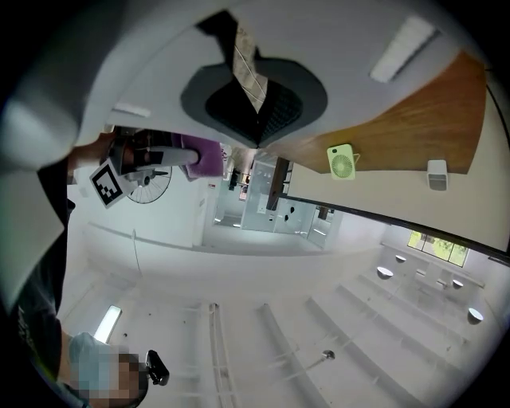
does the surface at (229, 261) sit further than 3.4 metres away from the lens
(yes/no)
no

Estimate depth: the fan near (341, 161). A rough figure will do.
Approximately 0.5 metres.

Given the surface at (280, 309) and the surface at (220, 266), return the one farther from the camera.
That would be the surface at (280, 309).

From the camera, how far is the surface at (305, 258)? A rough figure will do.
The camera is 2.6 metres from the surface at (305, 258).

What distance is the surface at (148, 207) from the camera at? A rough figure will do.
The surface at (148, 207) sits about 1.5 metres away.

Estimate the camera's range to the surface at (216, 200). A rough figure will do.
It's roughly 3.6 metres from the lens.

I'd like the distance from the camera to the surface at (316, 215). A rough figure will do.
Roughly 4.4 metres from the viewpoint.

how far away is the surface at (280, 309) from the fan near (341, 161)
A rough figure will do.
Just about 3.6 metres.

